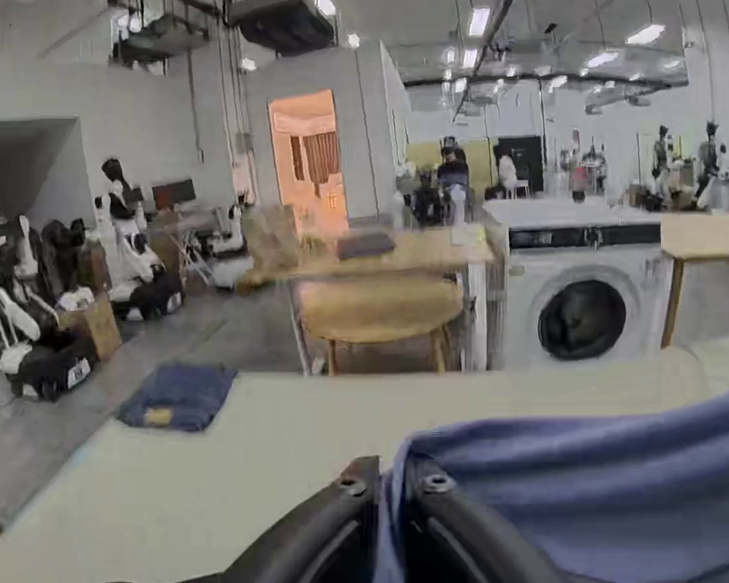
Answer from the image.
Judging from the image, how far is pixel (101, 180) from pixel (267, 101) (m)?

2.98 m.

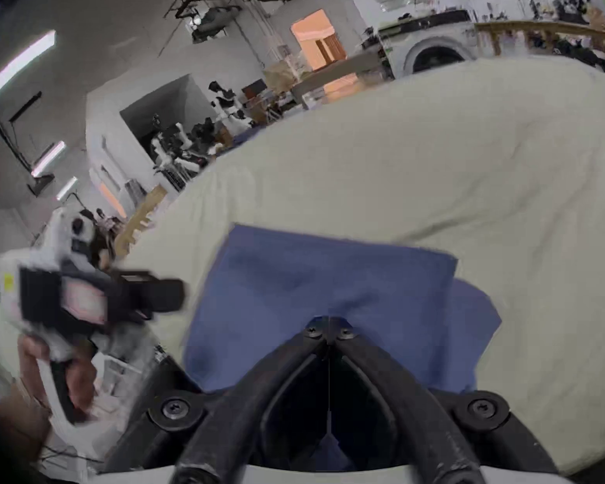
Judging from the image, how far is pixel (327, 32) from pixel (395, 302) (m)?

6.88 m.

